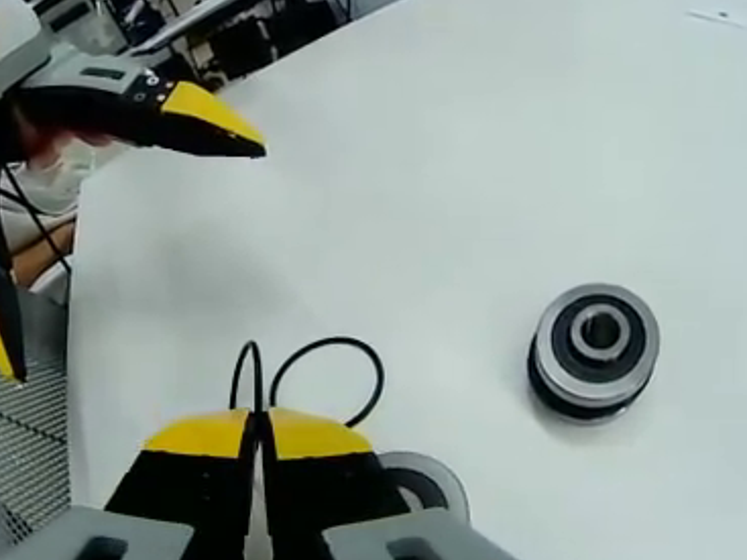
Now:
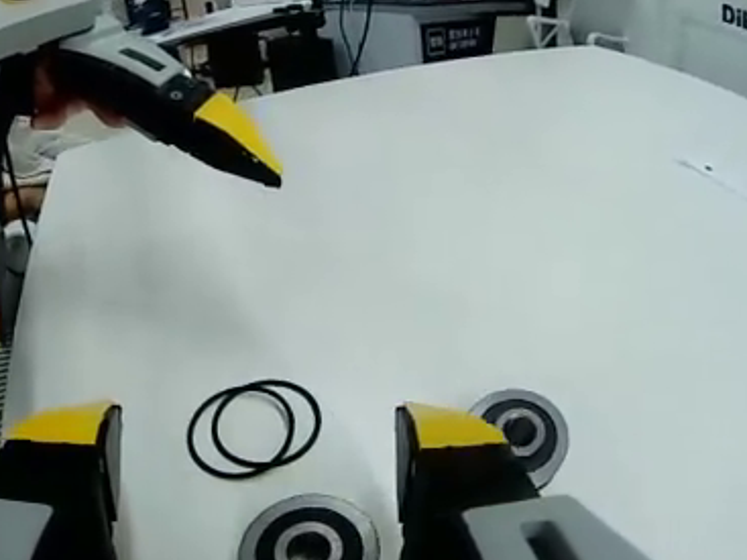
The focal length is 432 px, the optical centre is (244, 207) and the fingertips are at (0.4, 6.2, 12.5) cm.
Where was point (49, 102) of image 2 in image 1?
[38, 142]
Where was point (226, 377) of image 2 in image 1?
[277, 349]
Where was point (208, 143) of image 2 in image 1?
[185, 133]
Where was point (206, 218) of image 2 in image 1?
[226, 202]
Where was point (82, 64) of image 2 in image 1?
[49, 96]
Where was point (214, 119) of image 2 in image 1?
[182, 108]
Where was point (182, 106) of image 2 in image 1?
[147, 106]
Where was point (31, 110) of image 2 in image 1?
[22, 155]
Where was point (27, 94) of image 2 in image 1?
[13, 141]
